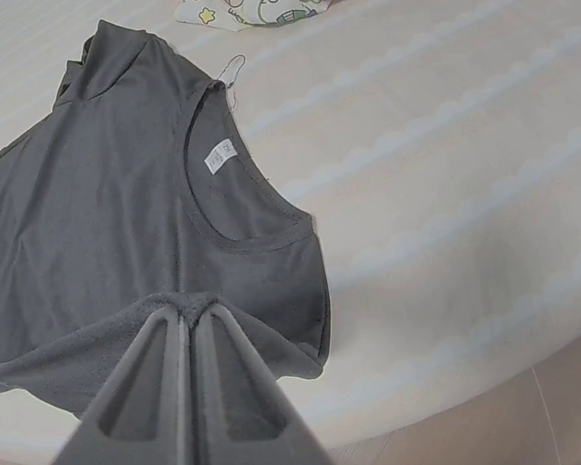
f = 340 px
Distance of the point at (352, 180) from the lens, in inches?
I'd say 10.9 in.
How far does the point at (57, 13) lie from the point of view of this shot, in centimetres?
Estimated at 48.7 cm.
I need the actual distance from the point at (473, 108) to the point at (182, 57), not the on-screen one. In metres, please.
I get 0.300 m.
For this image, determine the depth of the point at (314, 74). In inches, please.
12.4 in from the camera.
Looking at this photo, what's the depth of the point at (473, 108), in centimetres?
The depth is 27.3 cm.
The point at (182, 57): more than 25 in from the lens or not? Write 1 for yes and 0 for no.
0
